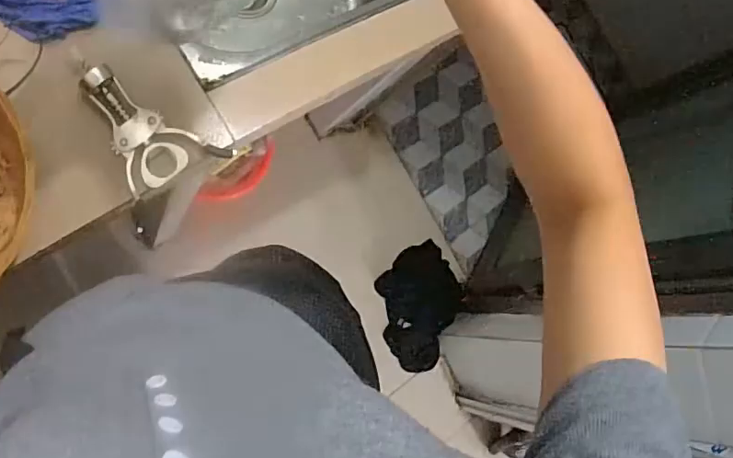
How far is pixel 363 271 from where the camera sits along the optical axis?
4.895 ft

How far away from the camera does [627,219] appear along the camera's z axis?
314 mm

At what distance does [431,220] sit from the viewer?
158.5 cm

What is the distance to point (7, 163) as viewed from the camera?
0.495 m

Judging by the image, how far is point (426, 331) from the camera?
1.533 meters

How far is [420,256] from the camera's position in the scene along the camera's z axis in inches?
61.91

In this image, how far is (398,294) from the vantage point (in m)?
1.521

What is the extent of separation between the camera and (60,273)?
121.6 cm
